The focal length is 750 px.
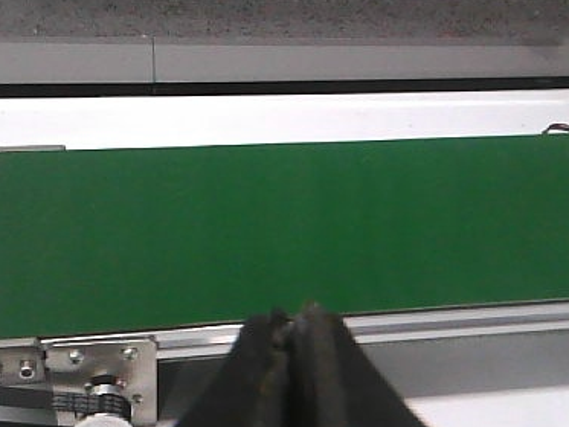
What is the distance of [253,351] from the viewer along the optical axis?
97 millimetres

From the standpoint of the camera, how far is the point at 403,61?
0.68m

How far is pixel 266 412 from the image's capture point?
0.08 m

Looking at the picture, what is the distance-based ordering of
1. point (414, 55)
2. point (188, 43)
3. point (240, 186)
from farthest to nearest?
point (414, 55), point (188, 43), point (240, 186)

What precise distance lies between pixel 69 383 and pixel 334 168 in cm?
20.3

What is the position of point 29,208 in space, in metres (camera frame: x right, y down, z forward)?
(-0.143, -0.003, 0.425)

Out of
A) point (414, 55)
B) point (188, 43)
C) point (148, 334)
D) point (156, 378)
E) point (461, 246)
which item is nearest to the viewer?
point (148, 334)

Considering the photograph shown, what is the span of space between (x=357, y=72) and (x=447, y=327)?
1.135ft

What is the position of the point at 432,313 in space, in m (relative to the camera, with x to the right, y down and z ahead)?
(0.076, 0.051, 0.386)

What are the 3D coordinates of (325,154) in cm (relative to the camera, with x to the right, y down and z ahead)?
(2.7, -3.8, 48.3)

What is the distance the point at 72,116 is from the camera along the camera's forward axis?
0.62 metres

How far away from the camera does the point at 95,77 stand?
0.65m

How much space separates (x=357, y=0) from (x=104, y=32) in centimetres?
20.9

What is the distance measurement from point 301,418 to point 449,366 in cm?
36.7

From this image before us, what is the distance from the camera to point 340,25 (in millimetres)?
634

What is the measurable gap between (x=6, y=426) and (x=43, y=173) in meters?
0.15

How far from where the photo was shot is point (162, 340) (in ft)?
1.20

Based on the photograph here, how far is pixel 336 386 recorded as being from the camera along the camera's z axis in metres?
0.09

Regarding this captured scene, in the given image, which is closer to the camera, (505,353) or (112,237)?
(112,237)

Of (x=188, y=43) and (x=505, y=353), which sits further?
(x=188, y=43)

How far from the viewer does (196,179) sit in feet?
1.49

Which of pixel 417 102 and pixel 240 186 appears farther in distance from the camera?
pixel 417 102

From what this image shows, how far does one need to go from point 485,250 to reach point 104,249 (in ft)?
0.69
